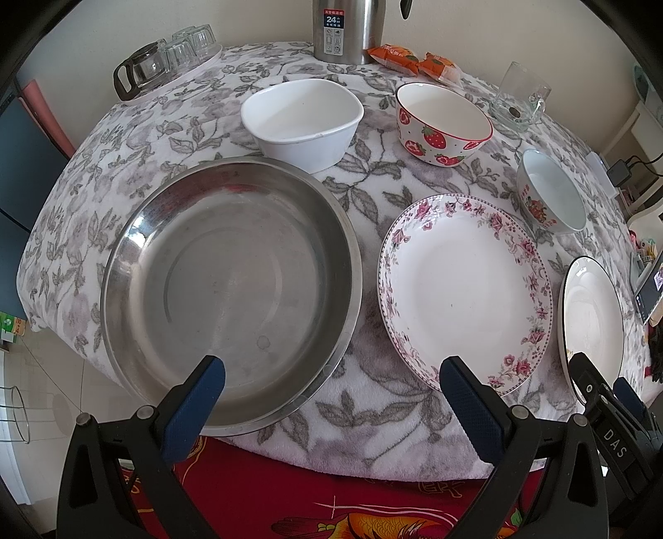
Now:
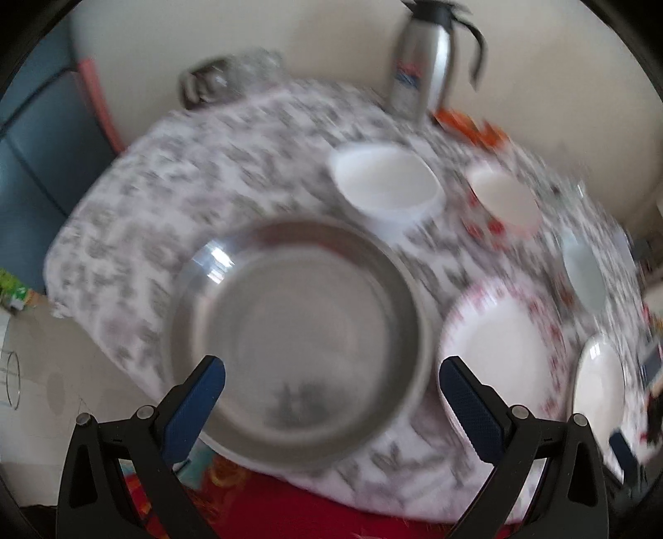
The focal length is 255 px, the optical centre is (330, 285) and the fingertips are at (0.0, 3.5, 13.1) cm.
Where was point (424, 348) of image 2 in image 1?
[356, 270]
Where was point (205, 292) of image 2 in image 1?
[135, 259]
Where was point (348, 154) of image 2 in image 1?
[260, 94]
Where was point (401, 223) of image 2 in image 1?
[327, 152]
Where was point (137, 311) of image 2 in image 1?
[88, 297]
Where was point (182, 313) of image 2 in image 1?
[119, 286]
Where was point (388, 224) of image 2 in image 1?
[311, 154]
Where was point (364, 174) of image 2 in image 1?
[280, 110]
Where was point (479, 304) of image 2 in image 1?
[424, 220]
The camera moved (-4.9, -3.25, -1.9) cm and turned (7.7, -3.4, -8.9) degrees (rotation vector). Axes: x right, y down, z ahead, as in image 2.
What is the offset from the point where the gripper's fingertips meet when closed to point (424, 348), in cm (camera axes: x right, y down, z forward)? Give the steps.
Same point in image 1: (356, 270)
Lens distortion: too large to triangulate
Estimated depth ≈ 18.9 cm
Right of the camera ≈ 7.5 cm
Down from the camera ≈ 5.1 cm
Offset = (right, down, depth) − fingertips = (7.5, 5.1, 18.9) − (0.0, 3.5, 13.1) = (7.5, 1.6, 5.8) cm
Between the fingers? no
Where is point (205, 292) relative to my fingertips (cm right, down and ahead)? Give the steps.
Same point in image 1: (135, 259)
Lens distortion: too large to triangulate
Estimated depth ≈ 23.5 cm
Right of the camera ≈ -12.6 cm
Down from the camera ≈ 0.7 cm
Offset = (right, down, depth) − fingertips = (-12.6, 0.7, 23.5) − (0.0, 3.5, 13.1) = (-12.6, -2.8, 10.4) cm
Between the fingers? no
